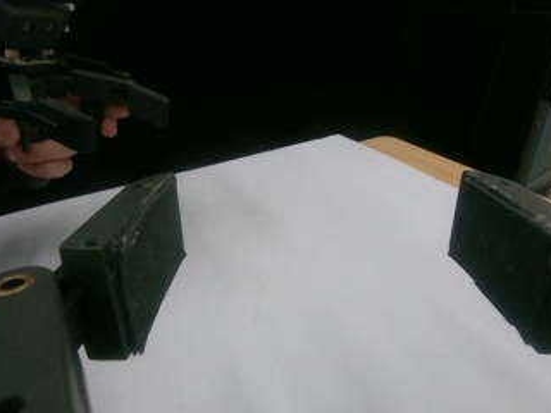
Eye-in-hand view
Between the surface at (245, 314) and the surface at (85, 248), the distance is 22.7 centimetres.
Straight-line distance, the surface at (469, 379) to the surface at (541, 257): 19.4 centimetres.
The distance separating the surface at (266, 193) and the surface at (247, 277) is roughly 14.6 centimetres.
